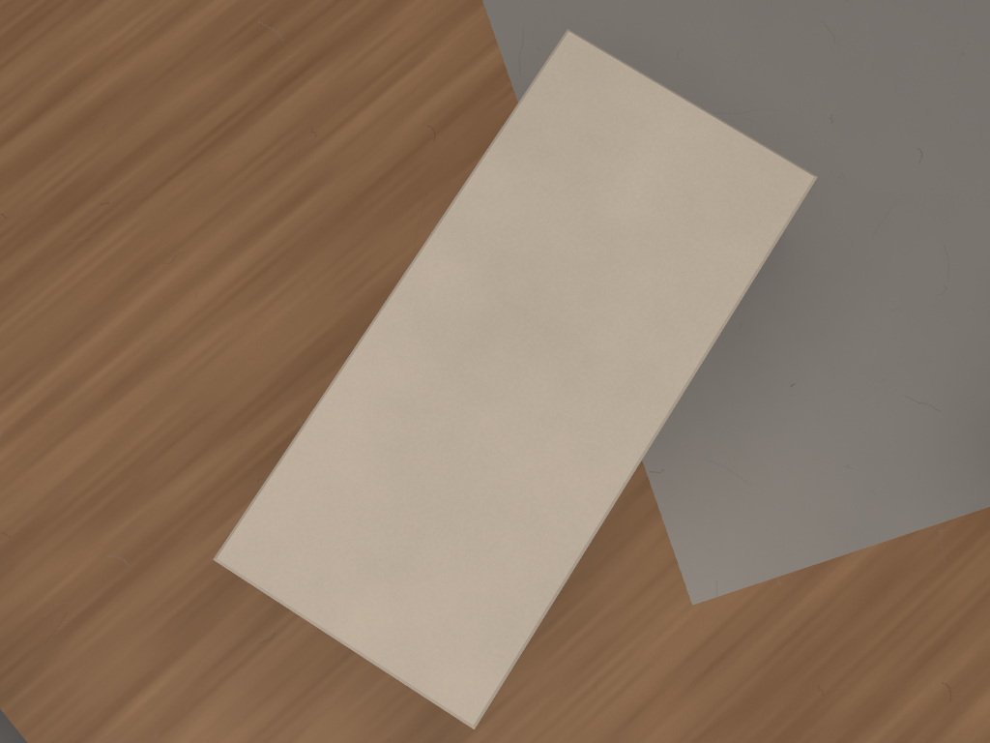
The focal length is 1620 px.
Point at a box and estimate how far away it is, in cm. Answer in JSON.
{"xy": [516, 376], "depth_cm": 43.3}
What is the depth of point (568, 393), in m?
0.43
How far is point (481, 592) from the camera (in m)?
0.42
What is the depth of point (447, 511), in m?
0.42
